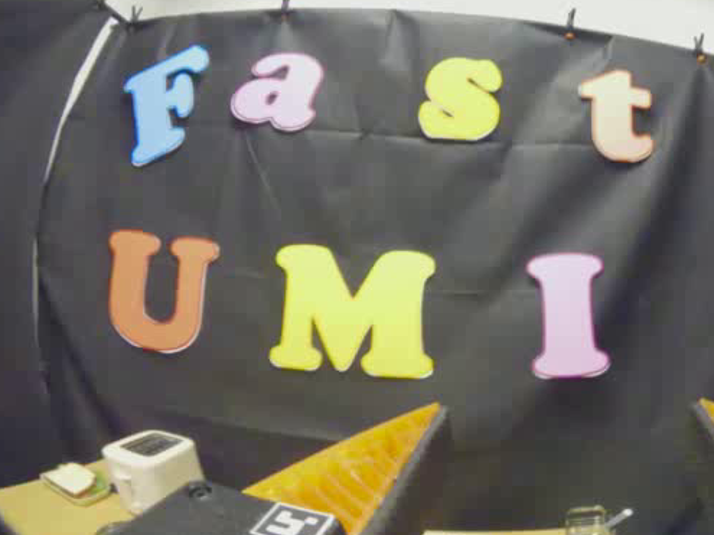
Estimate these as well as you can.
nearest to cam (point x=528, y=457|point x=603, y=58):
point x=528, y=457
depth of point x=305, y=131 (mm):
1173
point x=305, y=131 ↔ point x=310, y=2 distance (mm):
577
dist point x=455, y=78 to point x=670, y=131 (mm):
599
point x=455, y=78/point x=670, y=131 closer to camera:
point x=670, y=131
